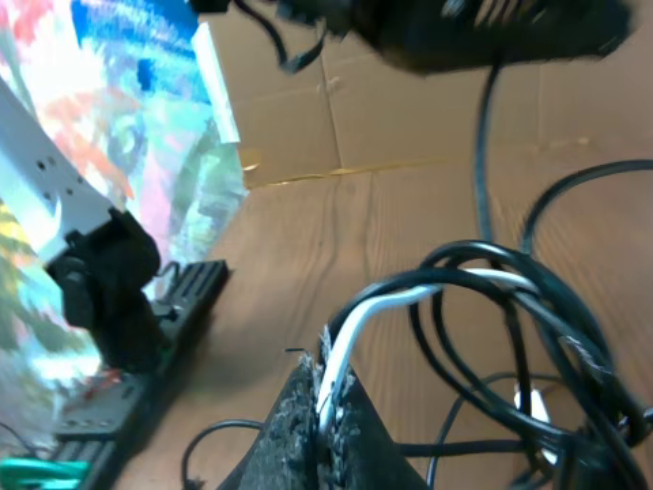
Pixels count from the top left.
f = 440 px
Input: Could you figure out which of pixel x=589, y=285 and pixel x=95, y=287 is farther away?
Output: pixel x=589, y=285
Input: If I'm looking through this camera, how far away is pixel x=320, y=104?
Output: 0.866 metres
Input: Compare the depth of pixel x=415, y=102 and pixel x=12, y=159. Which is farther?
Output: pixel x=415, y=102
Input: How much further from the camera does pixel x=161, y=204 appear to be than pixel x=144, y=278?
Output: 0.614 metres
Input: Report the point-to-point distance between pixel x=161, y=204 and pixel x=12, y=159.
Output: 0.699 metres
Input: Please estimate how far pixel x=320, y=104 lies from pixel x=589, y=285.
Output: 0.587 metres
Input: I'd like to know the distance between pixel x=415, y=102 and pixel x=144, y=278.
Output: 0.629 metres
